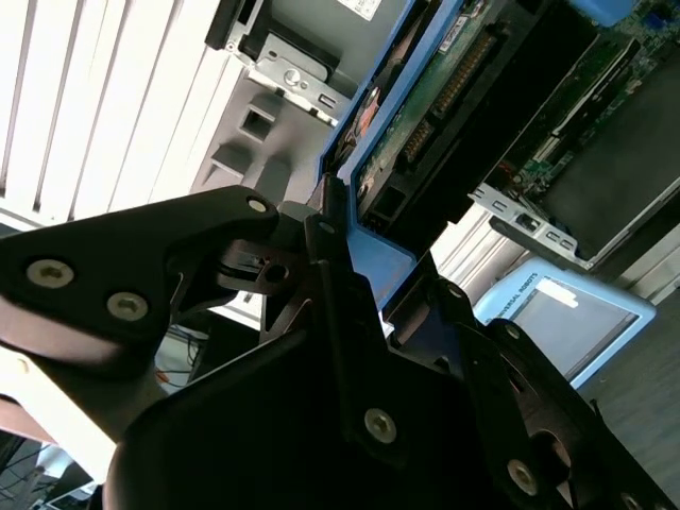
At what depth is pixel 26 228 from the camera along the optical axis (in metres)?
0.520

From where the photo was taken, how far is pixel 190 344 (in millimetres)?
1482

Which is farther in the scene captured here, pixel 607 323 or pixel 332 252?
pixel 607 323

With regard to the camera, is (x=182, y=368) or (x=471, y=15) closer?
(x=471, y=15)

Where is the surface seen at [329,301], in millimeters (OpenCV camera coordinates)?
(-2, 10, 86)

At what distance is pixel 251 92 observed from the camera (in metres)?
0.431

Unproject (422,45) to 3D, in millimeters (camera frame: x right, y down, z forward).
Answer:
(28, -69, 139)

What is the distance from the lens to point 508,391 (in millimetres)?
89

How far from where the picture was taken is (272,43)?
0.259 meters

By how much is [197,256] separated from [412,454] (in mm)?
58

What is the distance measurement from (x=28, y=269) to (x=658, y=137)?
1.473 feet

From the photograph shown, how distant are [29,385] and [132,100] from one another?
17.63 inches

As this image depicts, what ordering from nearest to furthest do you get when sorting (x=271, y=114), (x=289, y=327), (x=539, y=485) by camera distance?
(x=539, y=485), (x=289, y=327), (x=271, y=114)

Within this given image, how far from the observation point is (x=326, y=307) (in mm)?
85

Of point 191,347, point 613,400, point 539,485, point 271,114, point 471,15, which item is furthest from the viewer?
point 613,400

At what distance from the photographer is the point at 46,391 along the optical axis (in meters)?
0.064

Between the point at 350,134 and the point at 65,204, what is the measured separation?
0.451m

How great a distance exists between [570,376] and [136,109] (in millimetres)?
671

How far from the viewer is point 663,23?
0.383 meters

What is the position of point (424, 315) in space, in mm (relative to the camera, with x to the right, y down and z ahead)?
(25, 19, 125)

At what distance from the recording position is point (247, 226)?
0.332ft

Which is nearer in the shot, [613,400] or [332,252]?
[332,252]

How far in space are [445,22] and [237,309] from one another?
511 millimetres
